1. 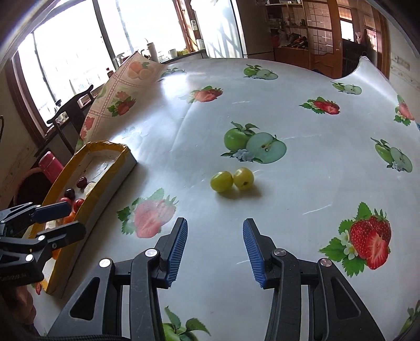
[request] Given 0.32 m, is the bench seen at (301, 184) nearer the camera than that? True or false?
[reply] True.
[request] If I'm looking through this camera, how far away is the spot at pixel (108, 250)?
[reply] Roughly 0.163 m.
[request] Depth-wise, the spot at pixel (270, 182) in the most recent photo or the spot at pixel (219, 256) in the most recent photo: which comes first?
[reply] Going with the spot at pixel (219, 256) in the most recent photo.
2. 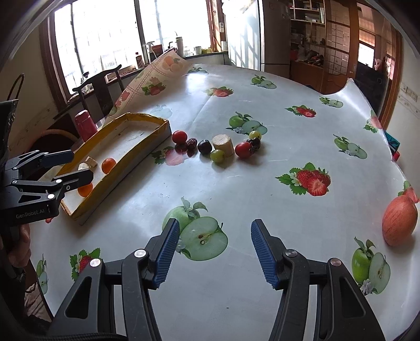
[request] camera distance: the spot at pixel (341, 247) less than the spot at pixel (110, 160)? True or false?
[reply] True.
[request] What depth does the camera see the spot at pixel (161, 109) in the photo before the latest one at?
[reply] About 0.321 m.
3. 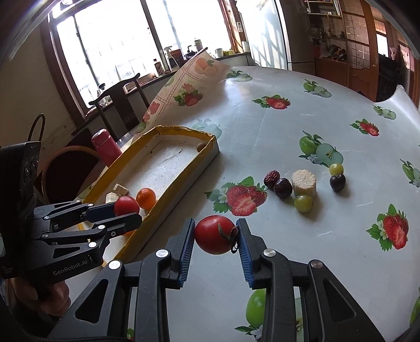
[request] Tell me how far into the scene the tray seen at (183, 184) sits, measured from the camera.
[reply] I'd estimate 0.250 m.
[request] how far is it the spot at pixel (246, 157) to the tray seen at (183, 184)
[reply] It's about 0.122 m.
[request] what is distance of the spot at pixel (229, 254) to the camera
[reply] 0.180 m, roughly.
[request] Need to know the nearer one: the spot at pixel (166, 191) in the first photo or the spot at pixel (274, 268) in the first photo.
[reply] It looks like the spot at pixel (274, 268) in the first photo is nearer.
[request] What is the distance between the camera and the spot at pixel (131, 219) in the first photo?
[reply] About 0.191 m from the camera.
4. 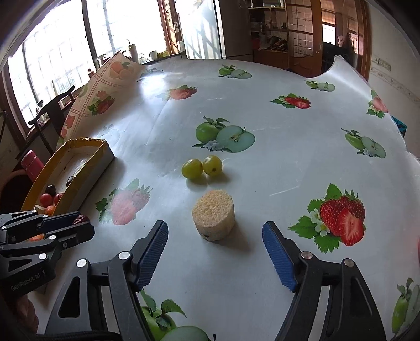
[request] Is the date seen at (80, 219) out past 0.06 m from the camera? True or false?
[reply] True.
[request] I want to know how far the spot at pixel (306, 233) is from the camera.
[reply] Maybe 0.126 m.
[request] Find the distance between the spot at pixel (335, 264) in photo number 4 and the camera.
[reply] Around 0.061 m.
